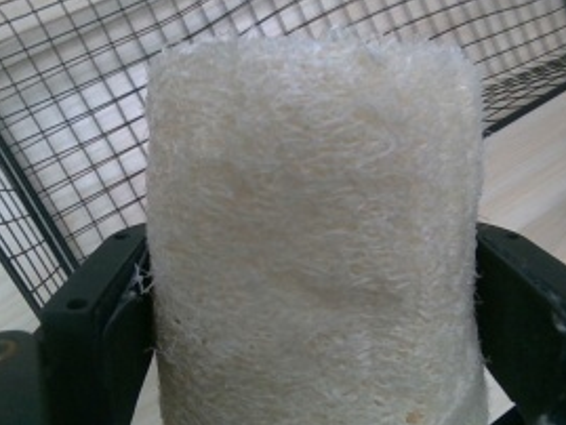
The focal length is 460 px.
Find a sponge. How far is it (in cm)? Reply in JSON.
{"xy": [316, 255], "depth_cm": 6.8}
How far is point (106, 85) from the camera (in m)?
0.232
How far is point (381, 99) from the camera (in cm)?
6.3
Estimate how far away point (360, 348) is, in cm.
7.0
